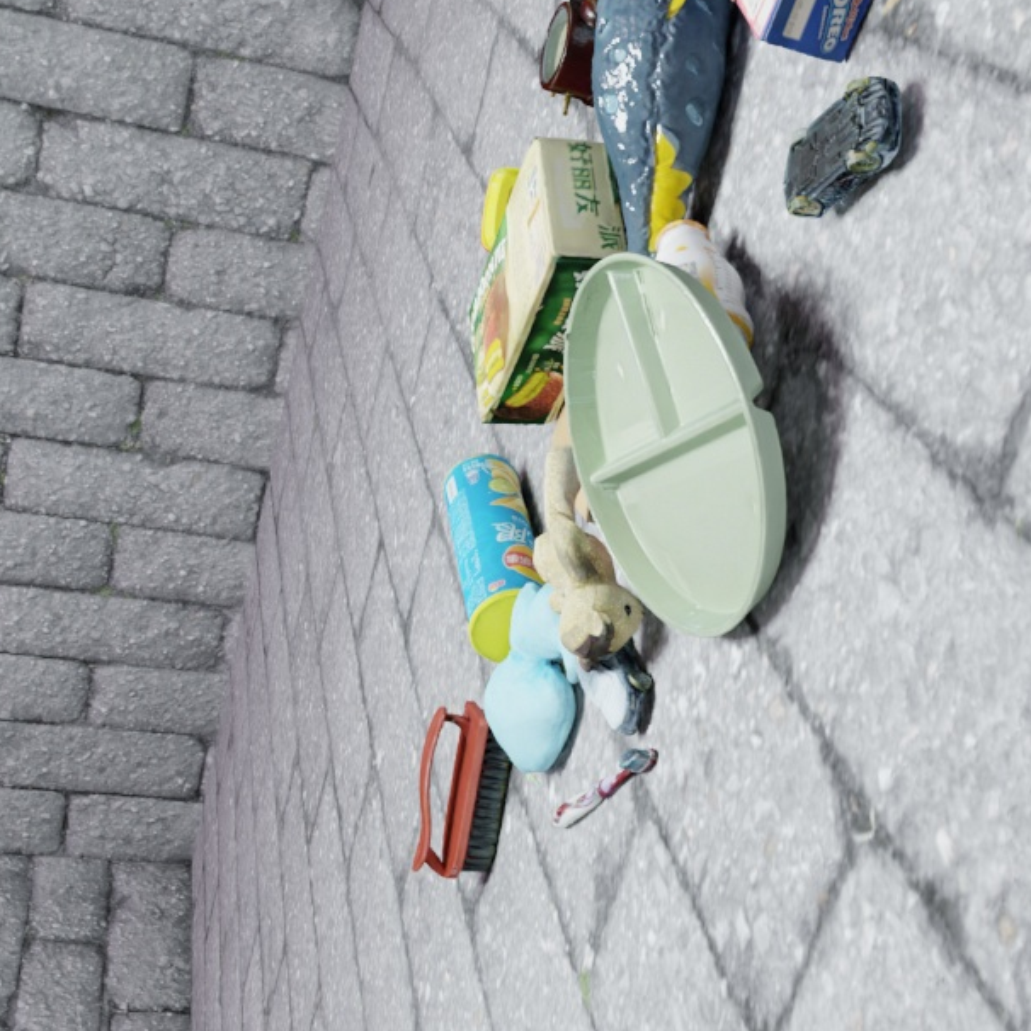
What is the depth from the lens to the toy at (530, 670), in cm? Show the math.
Edge pixels: (550, 589), (498, 744)
True size across the view: about 12.3 cm
Size in pixels = sqrt((550 - 498)^2 + (744 - 589)^2) = 163 px
Focal length: about 1560 px
Depth = focal length * true size / size in pixels = 1560 * 12.3 / 163 = 117.7 cm
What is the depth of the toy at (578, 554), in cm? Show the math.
Edge pixels: (546, 457), (630, 641)
True size across the view: about 13.6 cm
Size in pixels = sqrt((630 - 546)^2 + (641 - 457)^2) = 202 px
Depth = focal length * true size / size in pixels = 1560 * 13.6 / 202 = 105.0 cm
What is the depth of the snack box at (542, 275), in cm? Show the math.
Edge pixels: (567, 139), (527, 423)
True size across the view: about 22.3 cm
Size in pixels = sqrt((567 - 527)^2 + (423 - 139)^2) = 287 px
Depth = focal length * true size / size in pixels = 1560 * 22.3 / 287 = 121.2 cm
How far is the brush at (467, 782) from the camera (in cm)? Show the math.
Edge pixels: (474, 702), (445, 877)
True size across the view: about 14.9 cm
Size in pixels = sqrt((474 - 445)^2 + (877 - 702)^2) = 177 px
Depth = focal length * true size / size in pixels = 1560 * 14.9 / 177 = 131.3 cm
